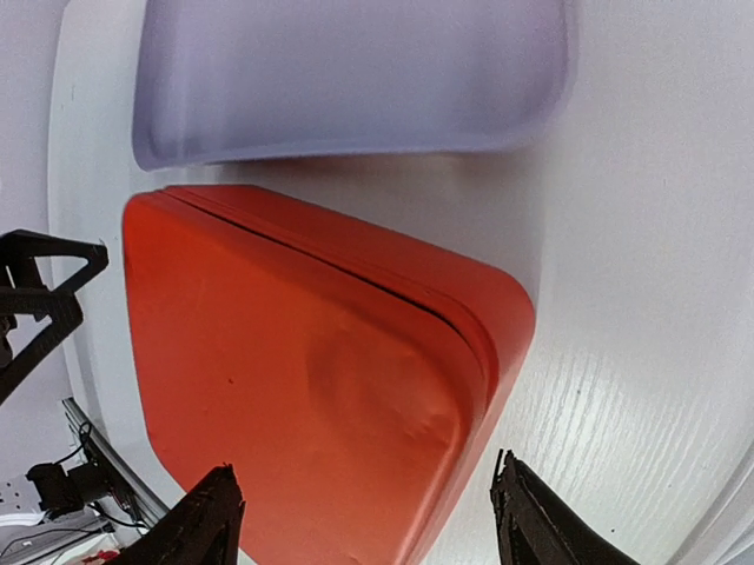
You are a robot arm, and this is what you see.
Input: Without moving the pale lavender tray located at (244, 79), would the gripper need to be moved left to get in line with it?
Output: yes
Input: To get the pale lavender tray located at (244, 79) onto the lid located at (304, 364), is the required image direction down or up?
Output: down
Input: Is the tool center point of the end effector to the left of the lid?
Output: no
